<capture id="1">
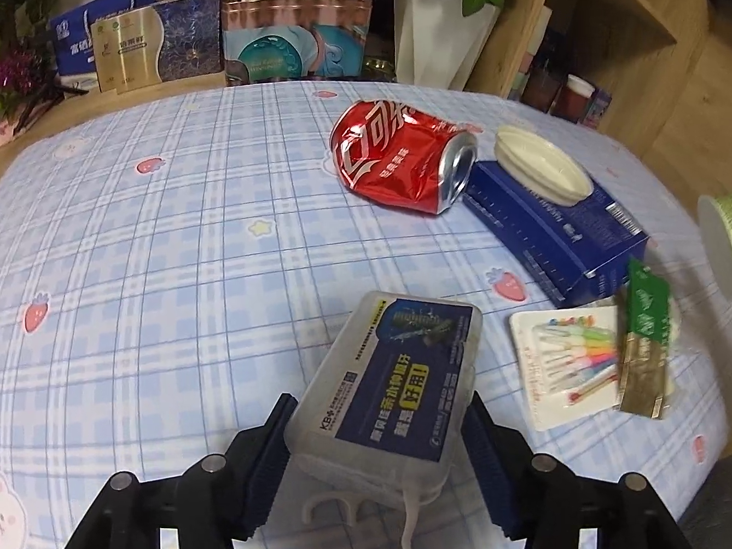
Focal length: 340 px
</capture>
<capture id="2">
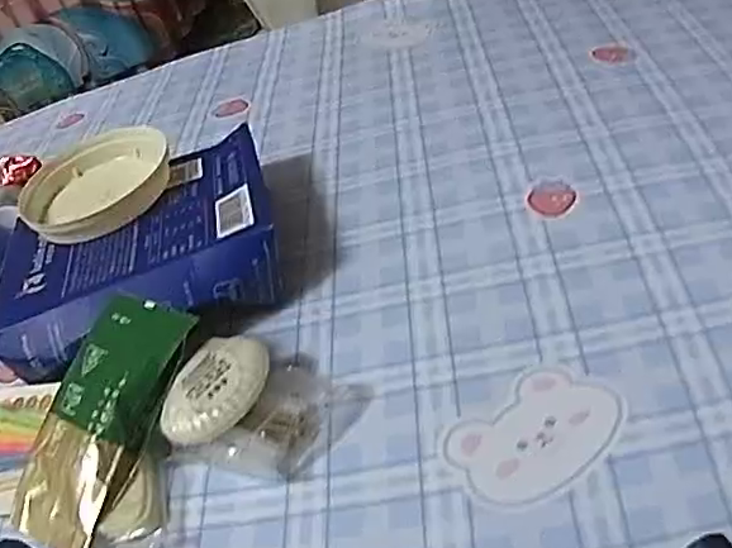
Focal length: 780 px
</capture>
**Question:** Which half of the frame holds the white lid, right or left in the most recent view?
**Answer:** Left

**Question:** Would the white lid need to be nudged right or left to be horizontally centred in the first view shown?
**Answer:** Left

